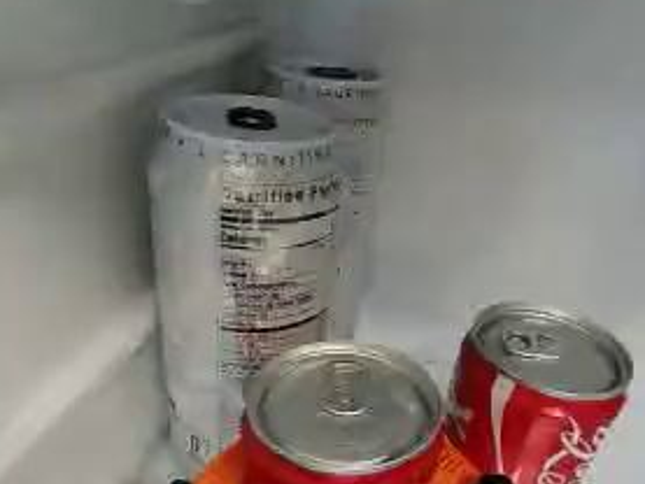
[request] Is there a short red metal can in view? (Y/N)
[reply] Y
[request] Does the surface at 315,324 appear closer to the camera than the surface at 19,299 in this picture? (Y/N)
[reply] N
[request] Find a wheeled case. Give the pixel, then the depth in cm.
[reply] wheeled case not visible
